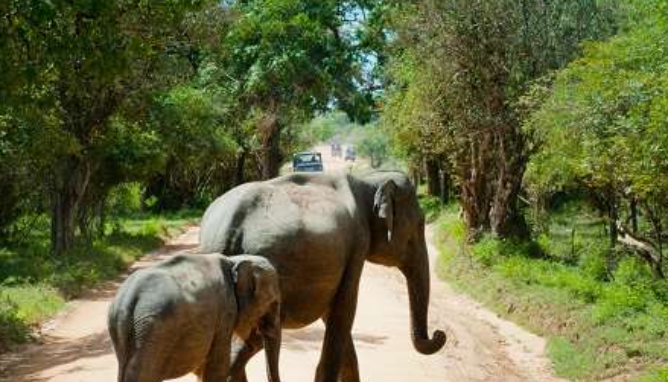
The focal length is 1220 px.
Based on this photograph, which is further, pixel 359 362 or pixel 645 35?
pixel 645 35

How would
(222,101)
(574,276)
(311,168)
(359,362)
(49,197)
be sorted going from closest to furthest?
(359,362), (574,276), (49,197), (222,101), (311,168)

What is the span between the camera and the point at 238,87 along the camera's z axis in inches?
2197

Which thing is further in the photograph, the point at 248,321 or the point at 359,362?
the point at 359,362

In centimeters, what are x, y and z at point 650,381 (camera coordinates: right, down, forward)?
(420, 253, 1642)

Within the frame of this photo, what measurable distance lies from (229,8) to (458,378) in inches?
1619

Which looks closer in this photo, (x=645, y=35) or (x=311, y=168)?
(x=645, y=35)

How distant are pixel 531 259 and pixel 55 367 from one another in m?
15.9

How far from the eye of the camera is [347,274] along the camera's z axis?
43.5 ft

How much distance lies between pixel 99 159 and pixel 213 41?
8.46 m

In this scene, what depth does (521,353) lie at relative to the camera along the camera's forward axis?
21.6 metres

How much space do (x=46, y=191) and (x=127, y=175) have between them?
4.80 metres

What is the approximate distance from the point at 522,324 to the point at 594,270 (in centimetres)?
289

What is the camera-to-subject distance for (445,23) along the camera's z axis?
31.8 meters

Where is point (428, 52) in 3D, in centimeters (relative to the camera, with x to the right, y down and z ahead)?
(252, -370, 3277)

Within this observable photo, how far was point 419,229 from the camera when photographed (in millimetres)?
14389

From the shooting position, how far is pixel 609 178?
2347 centimetres

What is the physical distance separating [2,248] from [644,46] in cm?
1763

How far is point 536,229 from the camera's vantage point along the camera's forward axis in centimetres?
3609

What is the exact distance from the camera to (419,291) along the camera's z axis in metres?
14.6

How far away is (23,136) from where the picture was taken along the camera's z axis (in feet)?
86.1

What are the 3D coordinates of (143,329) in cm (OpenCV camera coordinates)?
(-161, 117, 1026)

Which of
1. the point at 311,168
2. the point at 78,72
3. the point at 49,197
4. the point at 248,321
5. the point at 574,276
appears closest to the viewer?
the point at 248,321
